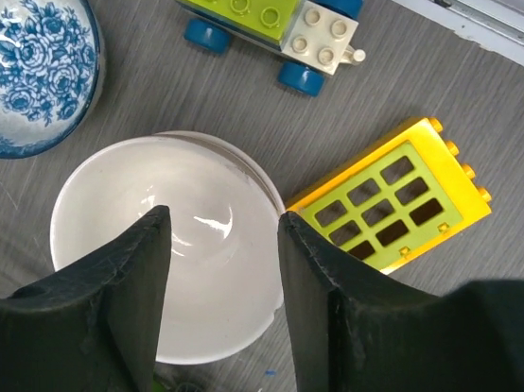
Query: How far ahead of the fingertips is the green-and-white toy car @ <261, 6>, measured along the gripper's pointing direction? [centimeters] Reply in plain English.
Result: Around 10.2 centimeters forward.
Query: Based on this wrist cam shot, is the green-and-white toy car @ <261, 6> left of where the TCP is now? Write 1 for yes and 0 for no.
Result: 0
